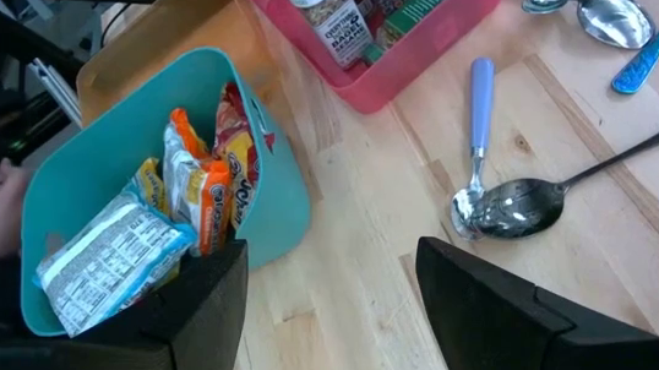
distance from pixel (513,101) to the lilac-handled spoon @ (477,134) is roughly 4.2 centimeters
The estimated depth of the lilac-handled spoon @ (477,134) from the camera is 33.7 centimeters.
The difference in camera distance, the white-capped jar @ (330,20) minus the black-handled spoon @ (550,189), is 5.0 centimeters.
Straight-line distance, pixel (17,181) to the white-capped jar @ (330,20): 36.8 centimeters.
The distance between the camera and pixel (577,12) comes out to 33.4 centimeters.
Pixel (148,96) lies at roughly 37.6 centimeters from the camera.
